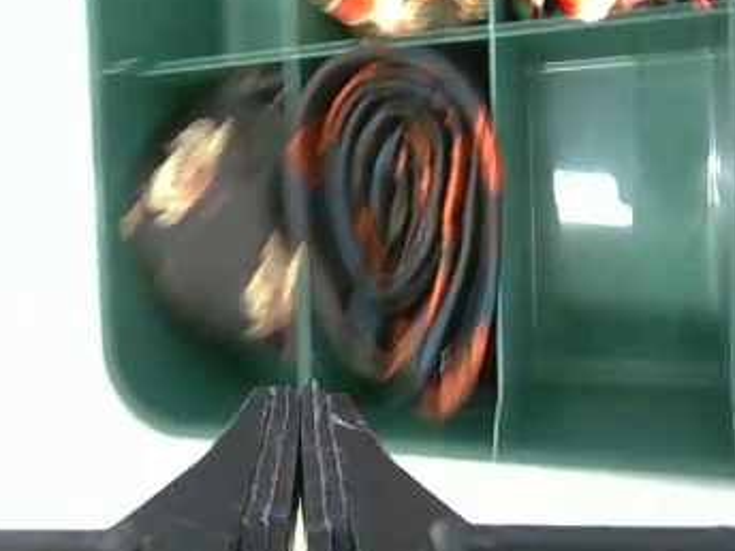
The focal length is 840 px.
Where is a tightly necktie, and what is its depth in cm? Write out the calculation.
Position in the image: (389, 171)
Edges: (392, 50), (392, 381)
Apparent span = 381 - 50 = 331 px
Physical span ≈ 9.4 cm
Distance = focal length * physical span / apparent span = 840 * 9.4 / 331 = 23.9 cm
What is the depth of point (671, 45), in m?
0.250
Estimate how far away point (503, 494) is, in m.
0.302
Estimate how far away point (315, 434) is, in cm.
11.4
